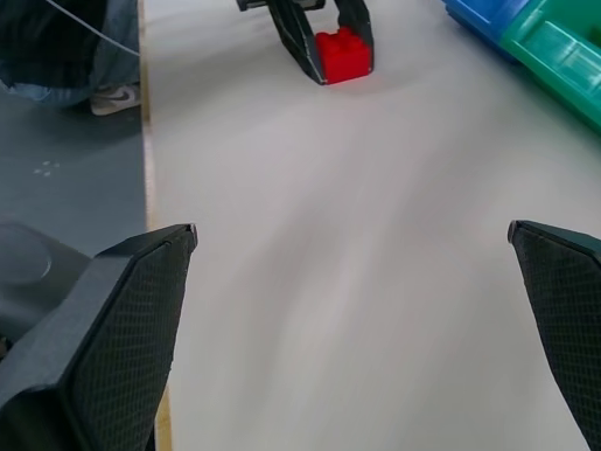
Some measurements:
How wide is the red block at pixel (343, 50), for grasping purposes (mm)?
About 32 millimeters across.

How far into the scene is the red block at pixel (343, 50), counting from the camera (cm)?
Looks like 28.7 centimeters.

